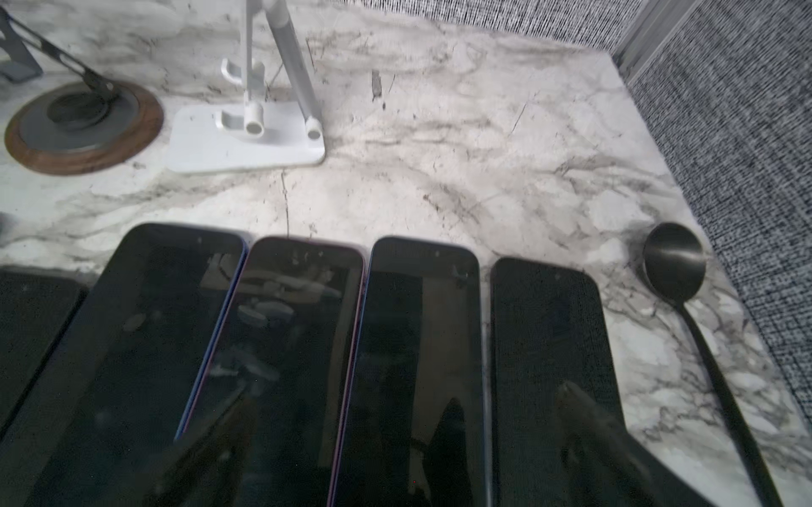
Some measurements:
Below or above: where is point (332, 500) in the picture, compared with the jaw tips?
below
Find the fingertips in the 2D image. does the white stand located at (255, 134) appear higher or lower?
higher
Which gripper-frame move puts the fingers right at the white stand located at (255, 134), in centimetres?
left 8.9, then up 6.3, then forward 13.6
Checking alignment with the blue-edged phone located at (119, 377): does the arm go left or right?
left
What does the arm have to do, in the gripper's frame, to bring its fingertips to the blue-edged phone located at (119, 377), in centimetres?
left 13.0, then down 2.7, then forward 3.4
